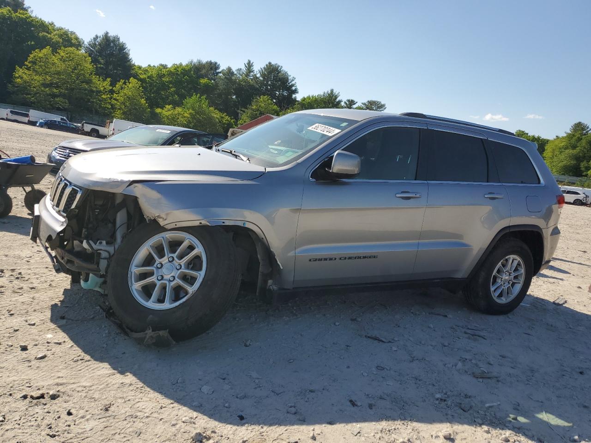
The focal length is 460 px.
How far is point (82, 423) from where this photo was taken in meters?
2.46

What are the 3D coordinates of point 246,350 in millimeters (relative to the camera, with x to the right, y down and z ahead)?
(-381, 995, 3533)

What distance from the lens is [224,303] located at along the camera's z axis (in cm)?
344

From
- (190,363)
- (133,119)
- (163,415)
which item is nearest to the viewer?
(163,415)

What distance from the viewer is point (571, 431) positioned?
10.1ft

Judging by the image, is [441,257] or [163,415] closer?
[163,415]

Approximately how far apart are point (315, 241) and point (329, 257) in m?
0.20

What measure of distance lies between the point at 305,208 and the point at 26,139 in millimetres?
23245

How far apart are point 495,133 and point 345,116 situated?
193cm

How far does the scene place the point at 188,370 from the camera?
3131 millimetres

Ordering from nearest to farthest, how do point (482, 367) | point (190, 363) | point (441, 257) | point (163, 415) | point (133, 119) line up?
point (163, 415) → point (190, 363) → point (482, 367) → point (441, 257) → point (133, 119)

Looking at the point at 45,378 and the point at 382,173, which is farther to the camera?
the point at 382,173

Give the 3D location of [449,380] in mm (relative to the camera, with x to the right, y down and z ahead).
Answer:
(1188, 1228, 3523)

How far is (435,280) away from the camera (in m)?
4.62

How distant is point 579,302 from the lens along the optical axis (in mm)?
6301

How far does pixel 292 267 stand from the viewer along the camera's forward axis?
3.73 m

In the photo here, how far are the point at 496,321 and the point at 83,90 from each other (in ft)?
238

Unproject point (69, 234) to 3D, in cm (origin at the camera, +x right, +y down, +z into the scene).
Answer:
(-168, 9, 339)

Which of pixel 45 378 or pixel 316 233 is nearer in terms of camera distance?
pixel 45 378

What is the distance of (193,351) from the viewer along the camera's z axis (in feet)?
11.1

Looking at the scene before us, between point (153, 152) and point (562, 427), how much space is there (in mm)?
3694

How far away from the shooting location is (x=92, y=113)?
2734 inches

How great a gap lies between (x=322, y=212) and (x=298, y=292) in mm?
693
